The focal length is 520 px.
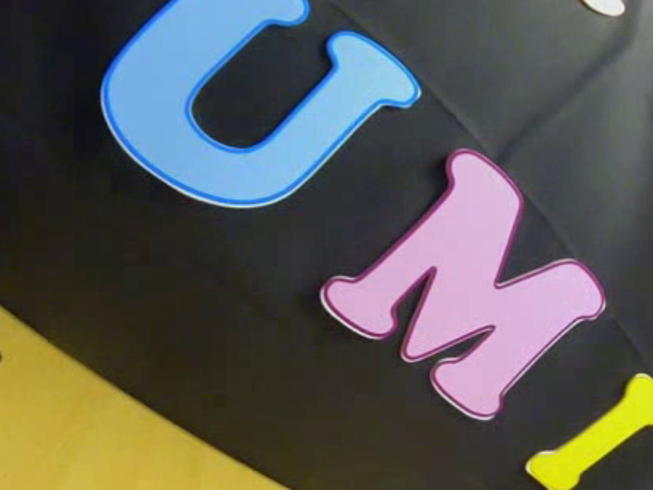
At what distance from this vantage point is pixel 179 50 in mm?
600

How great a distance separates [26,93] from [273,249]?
440mm

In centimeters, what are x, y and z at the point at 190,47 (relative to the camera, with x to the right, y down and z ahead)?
(-17.0, -29.7, 60.2)

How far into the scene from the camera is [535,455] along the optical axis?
2.579 feet

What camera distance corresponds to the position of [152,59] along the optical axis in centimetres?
59.7

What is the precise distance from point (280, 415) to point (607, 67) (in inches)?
33.28

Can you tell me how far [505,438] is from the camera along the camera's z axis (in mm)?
774

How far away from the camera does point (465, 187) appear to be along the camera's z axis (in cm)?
69.8

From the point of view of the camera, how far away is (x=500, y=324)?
738 mm

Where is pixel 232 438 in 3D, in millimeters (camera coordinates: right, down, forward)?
(-157, 352, 765)

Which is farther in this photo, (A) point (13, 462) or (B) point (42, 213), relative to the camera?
(B) point (42, 213)

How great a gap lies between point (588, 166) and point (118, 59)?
0.699m

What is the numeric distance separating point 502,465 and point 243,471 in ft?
1.522

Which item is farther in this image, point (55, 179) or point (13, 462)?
point (55, 179)

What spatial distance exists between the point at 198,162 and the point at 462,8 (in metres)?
0.444

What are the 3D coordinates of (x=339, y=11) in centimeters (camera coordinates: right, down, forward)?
(1.6, -36.0, 62.4)

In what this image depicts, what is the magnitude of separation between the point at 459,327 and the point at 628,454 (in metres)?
0.517

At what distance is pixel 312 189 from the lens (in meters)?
0.669

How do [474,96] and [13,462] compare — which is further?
[474,96]

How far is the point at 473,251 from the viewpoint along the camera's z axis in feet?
2.345

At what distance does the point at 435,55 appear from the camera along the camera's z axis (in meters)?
0.660
